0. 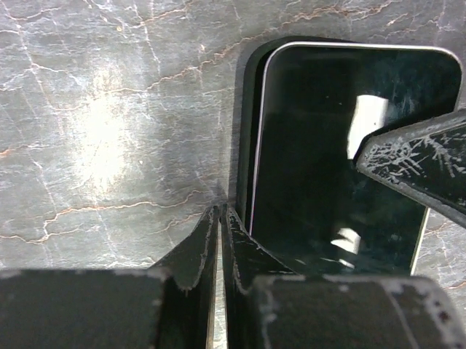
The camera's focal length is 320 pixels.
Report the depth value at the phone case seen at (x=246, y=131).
13.7 cm
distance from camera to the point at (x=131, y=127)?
13.3 cm
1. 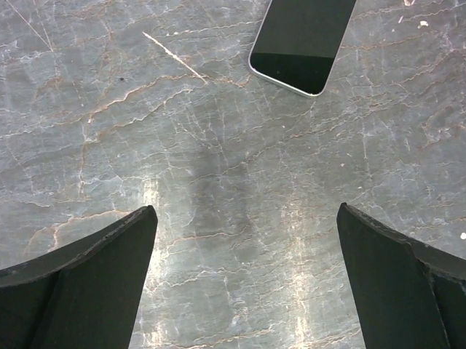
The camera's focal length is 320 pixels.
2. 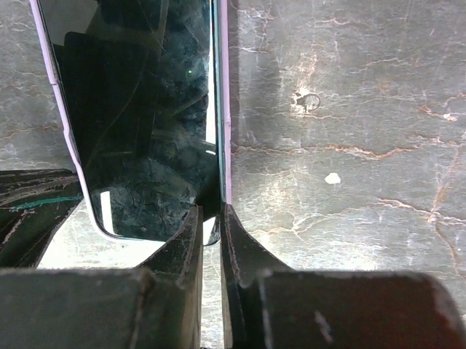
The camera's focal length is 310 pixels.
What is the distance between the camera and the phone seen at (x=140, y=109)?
13.9 cm
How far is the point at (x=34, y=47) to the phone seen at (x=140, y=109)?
5.5 cm
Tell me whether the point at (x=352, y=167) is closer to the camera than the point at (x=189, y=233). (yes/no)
no
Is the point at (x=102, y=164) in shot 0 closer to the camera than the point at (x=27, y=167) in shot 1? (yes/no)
yes
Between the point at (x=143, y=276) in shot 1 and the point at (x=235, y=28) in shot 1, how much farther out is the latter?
14.0 cm
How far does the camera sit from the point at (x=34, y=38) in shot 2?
13.3 cm
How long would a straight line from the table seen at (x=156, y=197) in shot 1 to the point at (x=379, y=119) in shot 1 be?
20.9 cm
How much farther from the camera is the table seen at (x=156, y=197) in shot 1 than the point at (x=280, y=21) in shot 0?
13.8 cm
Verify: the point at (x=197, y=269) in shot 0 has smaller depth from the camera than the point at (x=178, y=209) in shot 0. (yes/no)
yes
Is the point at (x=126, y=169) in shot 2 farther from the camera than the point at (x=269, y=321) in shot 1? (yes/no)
no
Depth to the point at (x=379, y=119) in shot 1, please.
27.9 cm
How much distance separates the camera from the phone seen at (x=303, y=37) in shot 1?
27.4 cm
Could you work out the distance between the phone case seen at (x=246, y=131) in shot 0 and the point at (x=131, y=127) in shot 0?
4.9 cm
